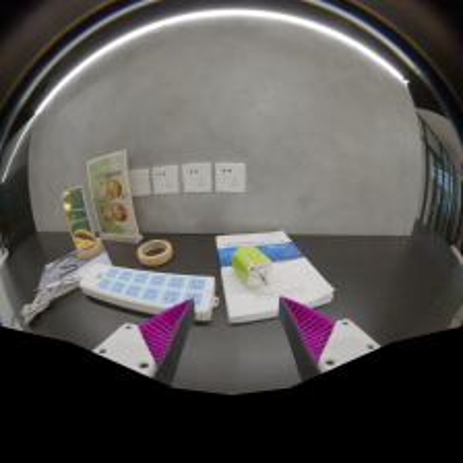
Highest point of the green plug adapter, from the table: 7.8 centimeters
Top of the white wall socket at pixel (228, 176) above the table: 22.4 centimeters
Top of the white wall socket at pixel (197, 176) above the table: 22.7 centimeters
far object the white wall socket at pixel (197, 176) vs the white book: The white wall socket
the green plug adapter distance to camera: 32.8 centimeters
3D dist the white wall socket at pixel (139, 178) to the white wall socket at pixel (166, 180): 10.0 centimeters
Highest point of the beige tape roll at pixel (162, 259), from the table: 2.5 centimeters
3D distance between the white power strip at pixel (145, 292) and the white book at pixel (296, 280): 31.1 centimeters
